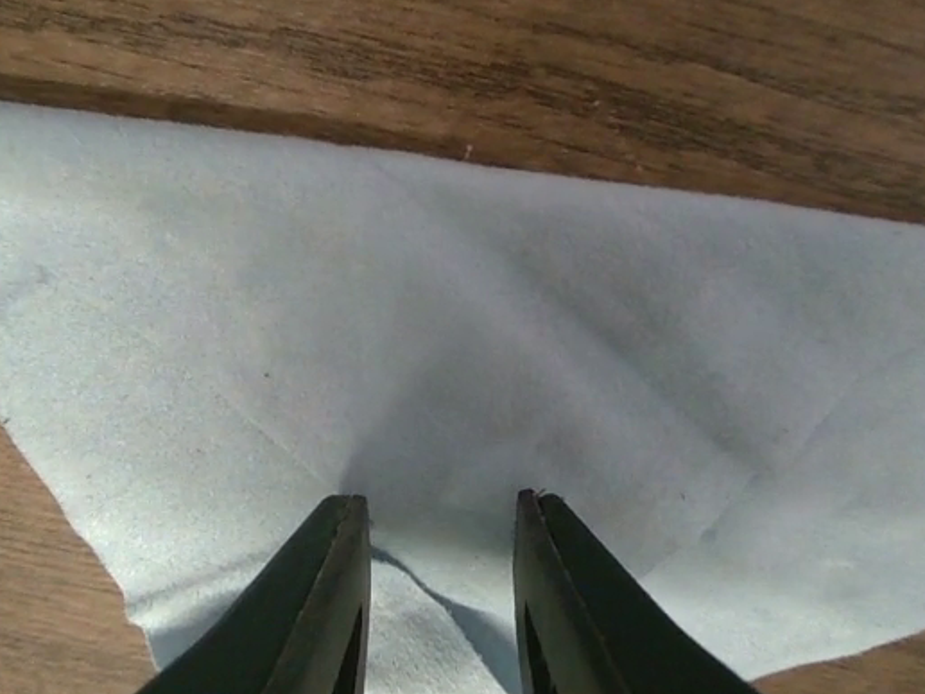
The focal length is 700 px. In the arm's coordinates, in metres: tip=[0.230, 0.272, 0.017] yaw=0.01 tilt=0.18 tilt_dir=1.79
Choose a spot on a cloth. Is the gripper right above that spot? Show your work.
Cloth: at (219, 329)
Spot straight below the gripper: (441, 515)
Gap right in the picture ~ -0.030 m
Gap up in the picture ~ 0.027 m
Picture right, in the arm's axes = (cos(yaw), sin(yaw)) = (cos(0.01), sin(0.01)) = (1.000, 0.010)
Picture up, in the arm's axes = (-sin(yaw), cos(yaw)) = (-0.010, 1.000)
Move = gap right * picture right + gap up * picture up = -0.030 * (1.000, 0.010) + 0.027 * (-0.010, 1.000) = (-0.030, 0.027) m
Goal = tip + move = (0.230, 0.272) + (-0.030, 0.027) = (0.200, 0.299) m
Distance to move = sqrt((-0.030)**2 + 0.027**2) = 0.040 m
Lined up (within 0.02 m)? 0.040 >= 0.02, so no
